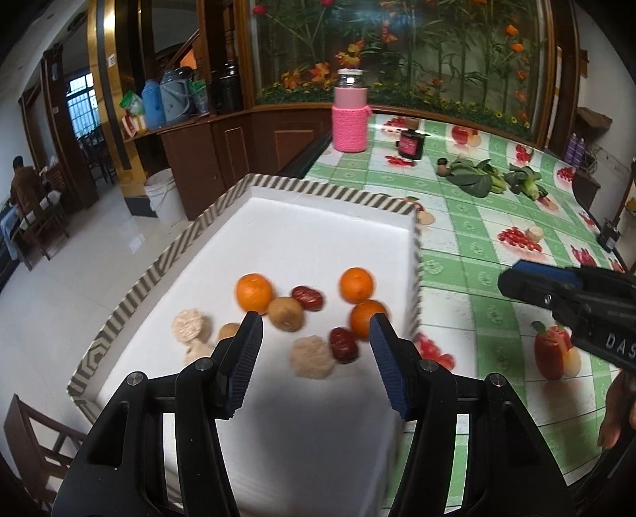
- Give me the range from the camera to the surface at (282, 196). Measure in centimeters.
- The depth is 31.7 cm.
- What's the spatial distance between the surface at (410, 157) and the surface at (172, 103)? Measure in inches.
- It comes to 54.1 in.
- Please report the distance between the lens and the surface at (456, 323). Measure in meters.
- Maybe 0.193 m.
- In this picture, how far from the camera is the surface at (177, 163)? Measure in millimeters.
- I'd estimate 1333 mm.
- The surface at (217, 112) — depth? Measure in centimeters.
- Looks like 117.8 cm.
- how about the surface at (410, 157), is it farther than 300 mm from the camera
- Yes
